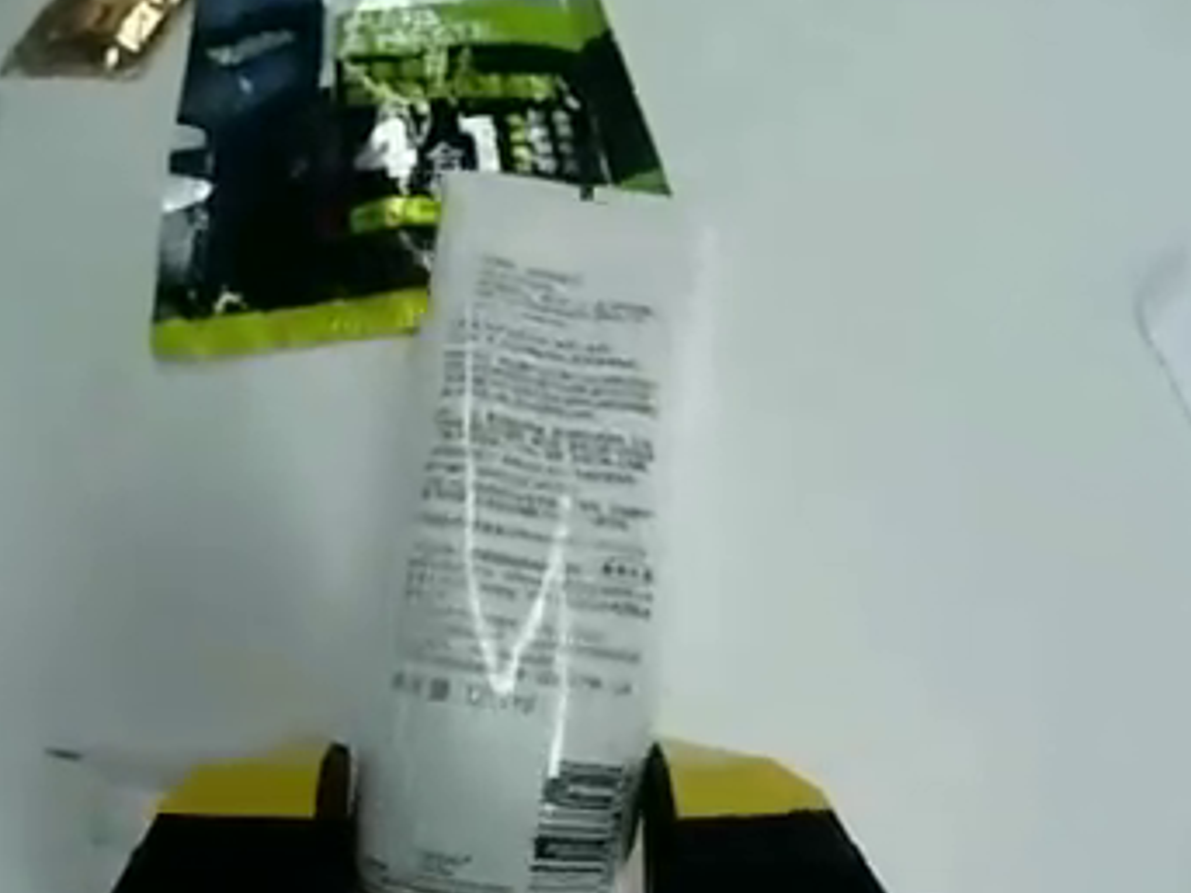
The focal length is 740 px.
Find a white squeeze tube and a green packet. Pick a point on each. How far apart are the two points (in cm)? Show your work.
White squeeze tube: at (505, 734), depth ≈ 10.3 cm
Green packet: at (383, 50), depth ≈ 17.3 cm
Difference in the image plane ≈ 14.7 cm
Depth difference = 17.3 − 10.3 = 7.0 cm
Total distance = √(difference in the image plane² + depth difference²) = √(14.7² + 7.0²) = 16.3 cm
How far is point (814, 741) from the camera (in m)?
0.124
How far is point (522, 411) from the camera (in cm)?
12.8
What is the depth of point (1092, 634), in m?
0.129
